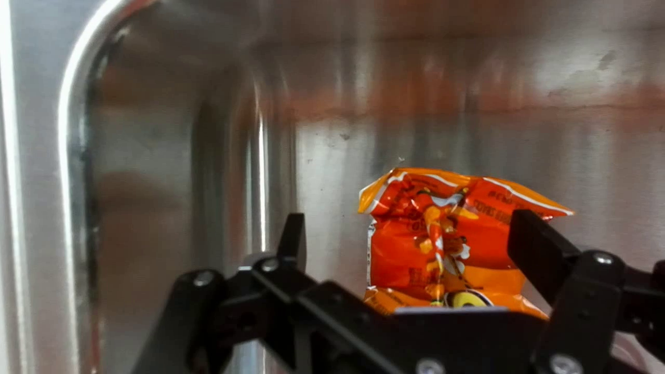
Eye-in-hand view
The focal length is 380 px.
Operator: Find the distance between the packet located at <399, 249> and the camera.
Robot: 193 mm
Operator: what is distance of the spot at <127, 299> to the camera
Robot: 148 mm
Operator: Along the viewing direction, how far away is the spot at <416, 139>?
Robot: 214 mm
